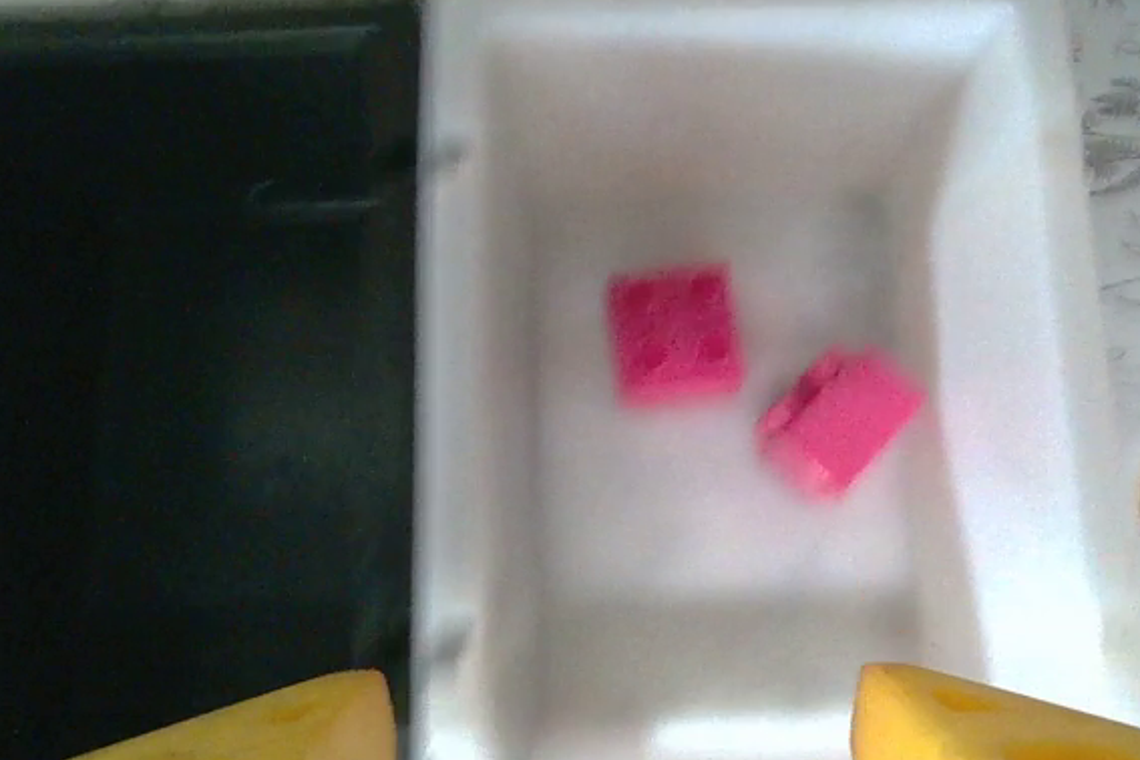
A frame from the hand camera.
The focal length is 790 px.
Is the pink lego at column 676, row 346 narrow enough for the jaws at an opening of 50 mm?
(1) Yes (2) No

(1) Yes

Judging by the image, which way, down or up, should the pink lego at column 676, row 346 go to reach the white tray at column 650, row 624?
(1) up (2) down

(2) down

